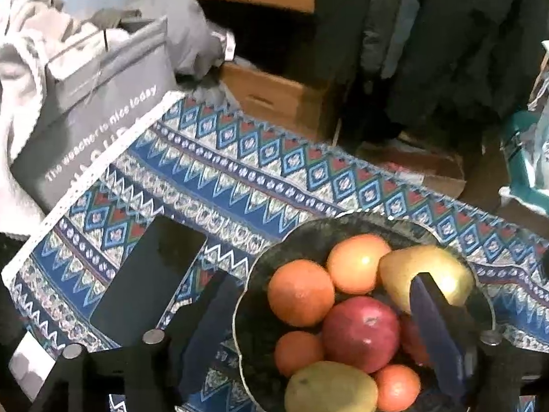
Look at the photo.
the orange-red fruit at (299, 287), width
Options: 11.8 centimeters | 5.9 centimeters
5.9 centimeters
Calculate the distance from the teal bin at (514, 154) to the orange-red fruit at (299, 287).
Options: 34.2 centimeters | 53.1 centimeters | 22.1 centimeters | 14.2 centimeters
53.1 centimeters
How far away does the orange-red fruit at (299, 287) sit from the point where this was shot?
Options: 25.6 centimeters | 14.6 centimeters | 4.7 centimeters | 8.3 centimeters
25.6 centimeters
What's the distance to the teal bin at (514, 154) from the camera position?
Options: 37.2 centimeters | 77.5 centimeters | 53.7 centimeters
53.7 centimeters
